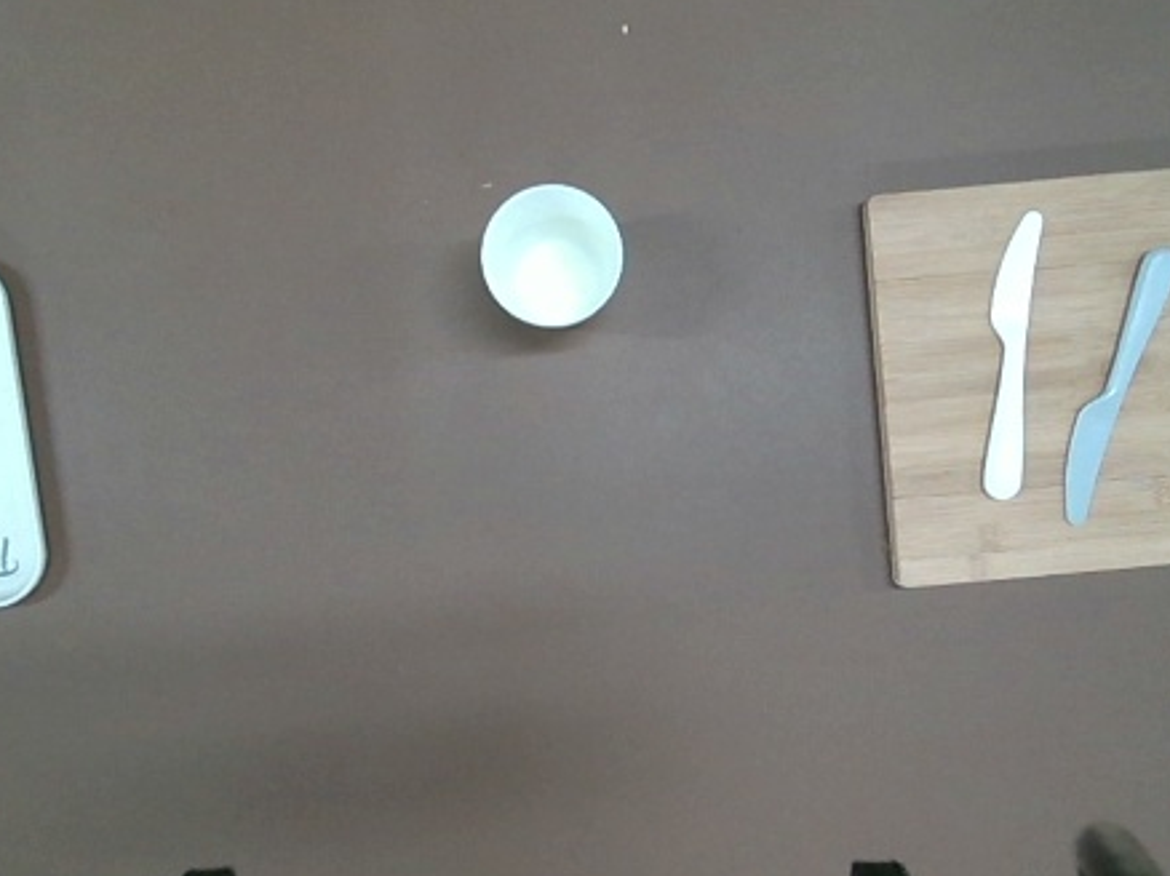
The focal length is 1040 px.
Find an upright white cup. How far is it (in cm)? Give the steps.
Position in the image: (554, 257)
Endpoints: (479, 257), (623, 257)
Size in pixels = 623 − 479 = 144 px
True size ≈ 8.1 cm
Depth = focal length × true size ÷ size in pixels = 1040 × 8.1 ÷ 144 = 58.5 cm
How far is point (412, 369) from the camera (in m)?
0.64
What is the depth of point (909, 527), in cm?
62.8
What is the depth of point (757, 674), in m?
0.65
